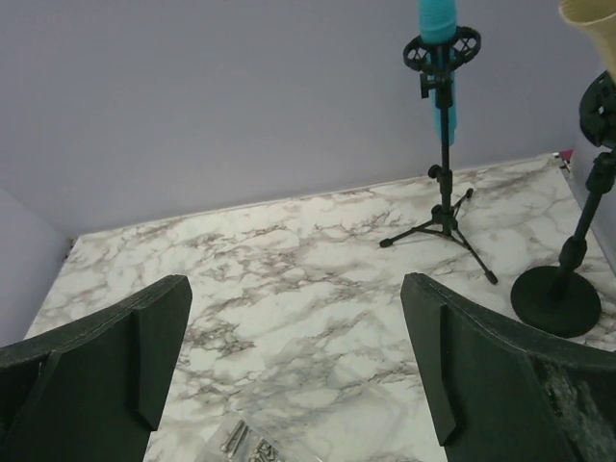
[INFO] approach-axis distance from fingertips to the gold microphone located at [593, 16] (centimetres): 19
[INFO] the stand located at [454, 53] distance from viewpoint (centimetres): 46
[INFO] forward distance from the jaw tips along the approach axis to the blue microphone located at [446, 24] (centimetres): 40
[INFO] the gold microphone located at [593, 16] horizontal side vs hand: right
